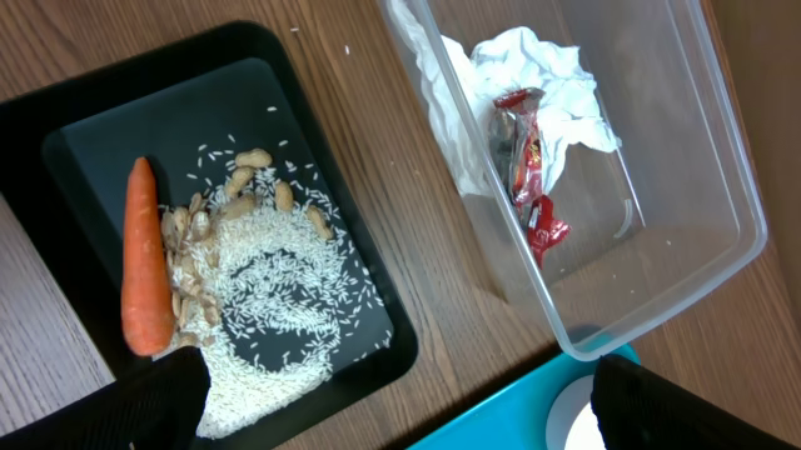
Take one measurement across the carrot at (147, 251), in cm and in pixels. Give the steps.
Real size ≈ 13.1 cm
Endpoints: (147, 164), (147, 355)
Apparent size = 355 - 164 = 191 px
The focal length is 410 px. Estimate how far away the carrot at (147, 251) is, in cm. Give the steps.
Distance = focal length × real size / apparent size = 410 × 13.1 / 191 = 28.1 cm
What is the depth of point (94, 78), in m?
0.247
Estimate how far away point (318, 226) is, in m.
0.316
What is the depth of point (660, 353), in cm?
40.8
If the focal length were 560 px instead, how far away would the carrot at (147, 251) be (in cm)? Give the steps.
Distance = focal length × real size / apparent size = 560 × 13.1 / 191 = 38.4 cm
